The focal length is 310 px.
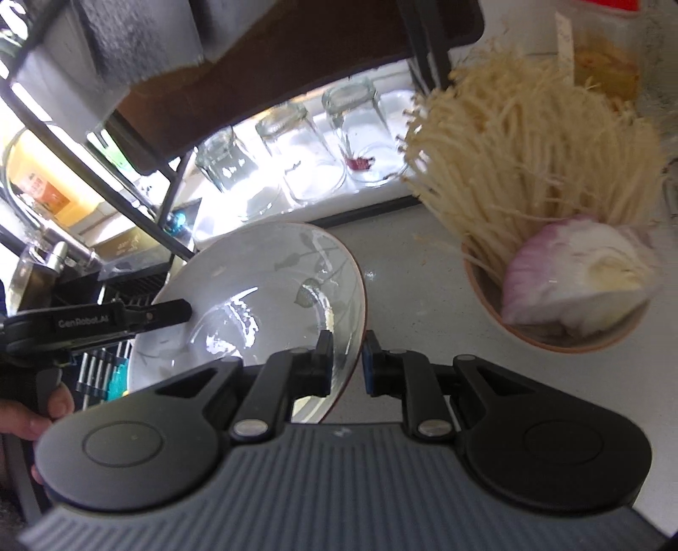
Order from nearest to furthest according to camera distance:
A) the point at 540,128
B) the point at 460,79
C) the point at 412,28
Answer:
the point at 540,128 < the point at 460,79 < the point at 412,28

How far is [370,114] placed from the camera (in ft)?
0.824

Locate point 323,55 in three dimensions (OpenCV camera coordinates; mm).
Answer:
(-16, -167, 215)

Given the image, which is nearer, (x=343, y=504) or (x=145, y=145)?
(x=343, y=504)

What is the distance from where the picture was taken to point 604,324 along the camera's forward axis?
11.1cm

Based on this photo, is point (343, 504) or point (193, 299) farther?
point (193, 299)

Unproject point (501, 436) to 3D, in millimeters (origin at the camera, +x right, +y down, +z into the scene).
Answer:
(31, 34, 48)

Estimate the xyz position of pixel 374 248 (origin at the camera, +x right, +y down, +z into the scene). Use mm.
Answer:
(26, -11, 260)

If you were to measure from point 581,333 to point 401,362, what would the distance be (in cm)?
10.1

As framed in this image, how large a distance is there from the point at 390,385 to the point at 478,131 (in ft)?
0.398

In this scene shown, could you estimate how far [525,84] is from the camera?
4.91 inches

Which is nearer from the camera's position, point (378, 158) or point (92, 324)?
point (92, 324)

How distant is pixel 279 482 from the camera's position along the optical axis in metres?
0.041

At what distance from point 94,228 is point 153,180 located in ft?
1.195

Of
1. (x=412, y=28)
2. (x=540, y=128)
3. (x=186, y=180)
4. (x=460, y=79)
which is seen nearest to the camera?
(x=540, y=128)

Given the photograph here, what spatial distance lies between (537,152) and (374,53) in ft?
0.535

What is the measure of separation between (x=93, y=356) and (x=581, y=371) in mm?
640

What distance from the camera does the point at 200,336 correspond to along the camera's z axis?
0.691ft

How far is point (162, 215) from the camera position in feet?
0.944

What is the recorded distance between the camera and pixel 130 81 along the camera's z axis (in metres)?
0.158

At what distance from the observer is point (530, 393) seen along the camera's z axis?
6.1cm

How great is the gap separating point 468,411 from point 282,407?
0.046m

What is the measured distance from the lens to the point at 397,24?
19.1 centimetres
